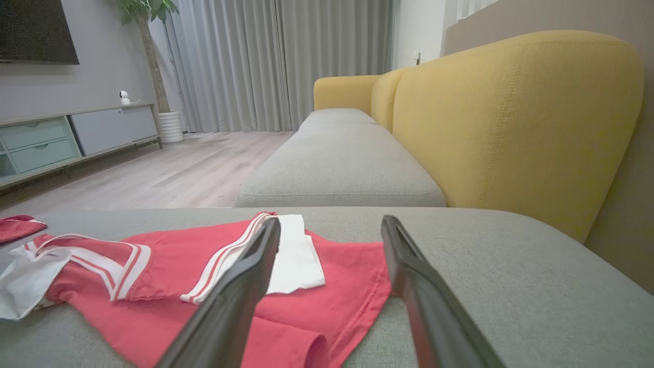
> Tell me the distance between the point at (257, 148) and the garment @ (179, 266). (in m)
Approximately 2.50 m.
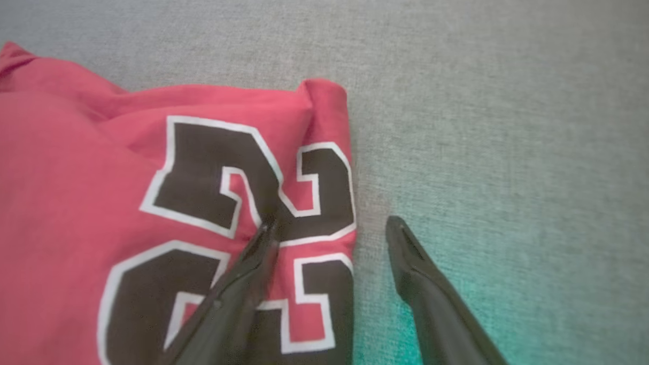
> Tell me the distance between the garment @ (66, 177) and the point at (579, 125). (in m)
Approximately 0.20 m.
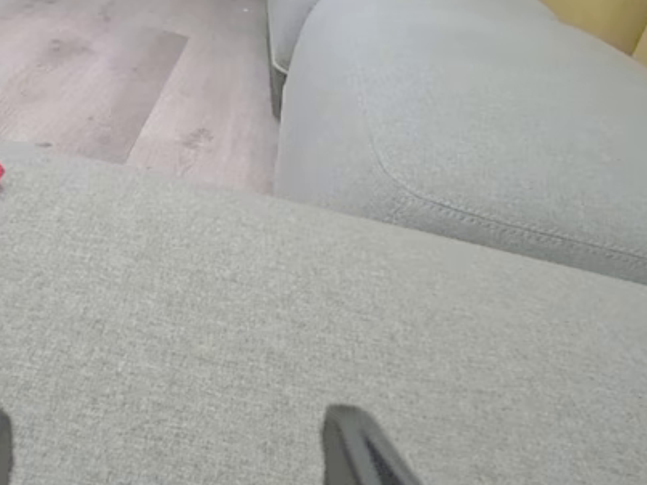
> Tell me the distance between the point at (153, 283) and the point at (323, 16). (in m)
Approximately 1.17 m.
